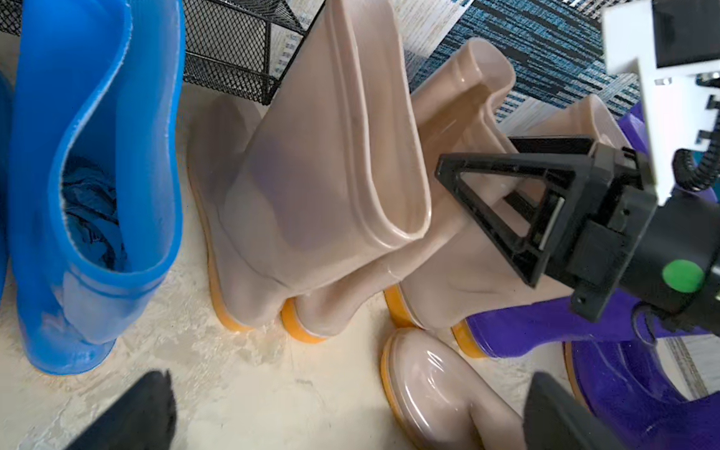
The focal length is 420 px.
camera depth of the point at x=565, y=275:
22.4 cm
the point at x=363, y=315/the point at x=294, y=76 farther from lens:
The point at x=363, y=315
distance from camera to the point at x=427, y=409:
43.3 cm
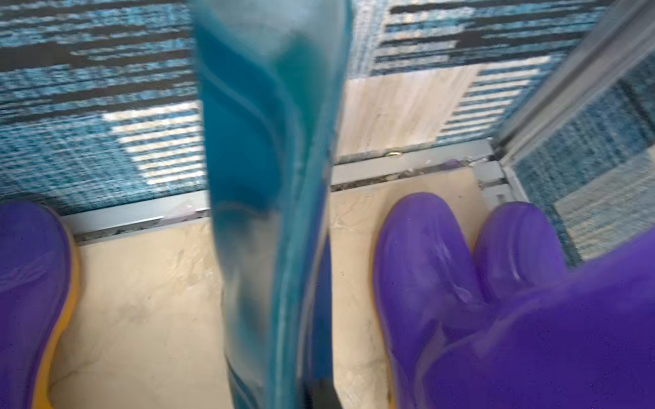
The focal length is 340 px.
camera depth of the point at x=172, y=173:
33.4 cm
the point at x=11, y=385/the point at x=642, y=118 farther from lens:
The point at x=642, y=118
distance from camera to the point at x=30, y=189:
29.3 cm
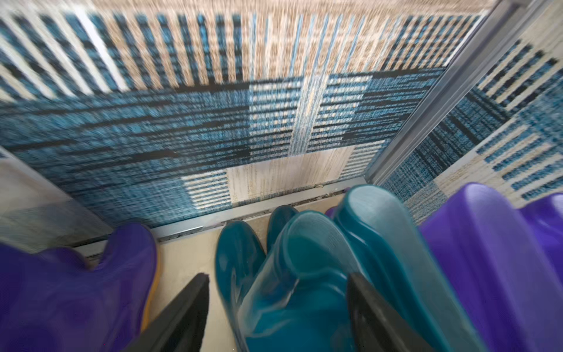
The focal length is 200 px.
camera depth of the point at x=86, y=115:
20.2 cm
the point at x=270, y=108/the point at x=207, y=67 farther from lens:
The point at x=270, y=108
distance from camera to the point at x=133, y=130:
23.0 cm
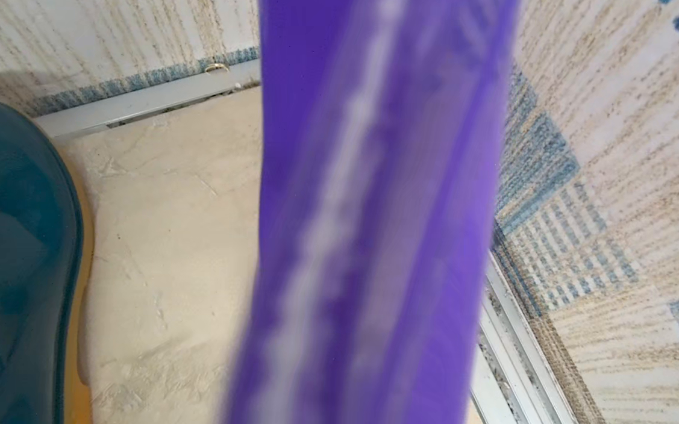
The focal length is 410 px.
camera depth of the point at x=55, y=38:
31.6 cm
the point at x=598, y=158/the point at x=61, y=190 farther from lens:
The point at x=61, y=190
distance from camera to the point at x=677, y=266:
18.6 cm
